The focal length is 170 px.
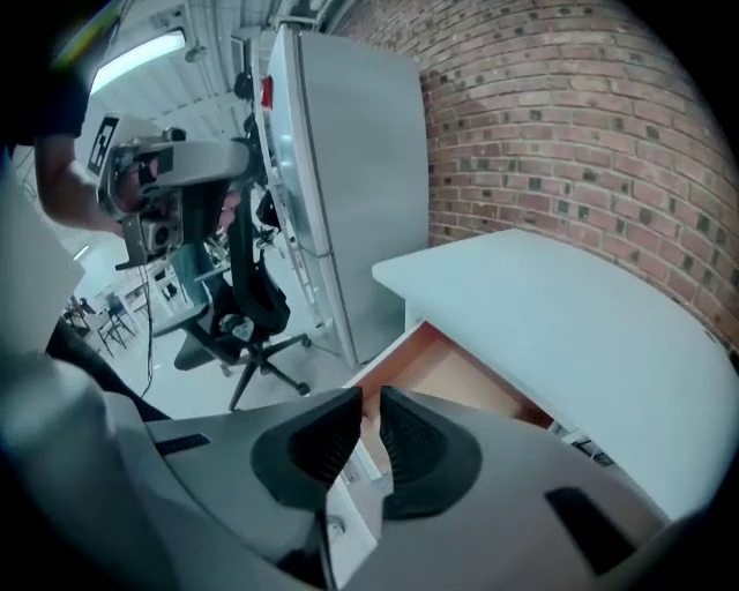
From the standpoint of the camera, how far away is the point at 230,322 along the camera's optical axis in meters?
0.500

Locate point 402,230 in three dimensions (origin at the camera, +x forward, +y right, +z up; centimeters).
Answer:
(70.5, 13.3, 28.2)

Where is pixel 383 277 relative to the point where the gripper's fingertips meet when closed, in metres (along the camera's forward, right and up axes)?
(0.145, 0.026, 0.081)

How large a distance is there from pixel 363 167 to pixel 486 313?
574mm

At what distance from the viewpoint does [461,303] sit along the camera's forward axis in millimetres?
196

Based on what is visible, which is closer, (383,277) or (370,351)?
(383,277)

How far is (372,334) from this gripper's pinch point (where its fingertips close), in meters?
0.768

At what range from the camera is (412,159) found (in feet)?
1.915

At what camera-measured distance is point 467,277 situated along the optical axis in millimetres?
241

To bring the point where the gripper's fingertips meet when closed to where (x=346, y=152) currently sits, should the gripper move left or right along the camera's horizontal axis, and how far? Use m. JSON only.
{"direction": "left", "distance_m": 0.068}

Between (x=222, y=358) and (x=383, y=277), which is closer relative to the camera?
(x=383, y=277)

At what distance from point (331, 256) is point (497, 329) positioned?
53.6 cm

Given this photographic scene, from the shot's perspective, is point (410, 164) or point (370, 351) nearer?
point (410, 164)

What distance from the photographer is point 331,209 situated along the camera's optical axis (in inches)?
20.17

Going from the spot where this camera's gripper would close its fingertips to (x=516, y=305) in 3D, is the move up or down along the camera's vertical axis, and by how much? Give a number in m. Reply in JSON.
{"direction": "up", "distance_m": 0.042}

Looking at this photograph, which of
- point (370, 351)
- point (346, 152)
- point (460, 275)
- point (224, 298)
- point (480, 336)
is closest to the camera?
point (480, 336)

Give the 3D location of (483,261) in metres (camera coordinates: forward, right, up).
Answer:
(0.281, 0.203, 0.064)

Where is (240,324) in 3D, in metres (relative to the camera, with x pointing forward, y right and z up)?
(0.519, -0.450, -0.097)

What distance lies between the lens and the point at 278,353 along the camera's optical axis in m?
1.070

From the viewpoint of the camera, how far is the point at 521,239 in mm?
396

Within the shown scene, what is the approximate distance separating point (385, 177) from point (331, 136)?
9.07 inches

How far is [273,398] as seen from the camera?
825 millimetres

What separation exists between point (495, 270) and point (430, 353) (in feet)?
0.802

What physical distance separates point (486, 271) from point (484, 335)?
0.145 metres

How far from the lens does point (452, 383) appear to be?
0.341 meters

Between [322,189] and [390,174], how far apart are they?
27.0cm

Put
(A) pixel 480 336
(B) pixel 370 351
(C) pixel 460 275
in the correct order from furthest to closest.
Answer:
(B) pixel 370 351, (C) pixel 460 275, (A) pixel 480 336
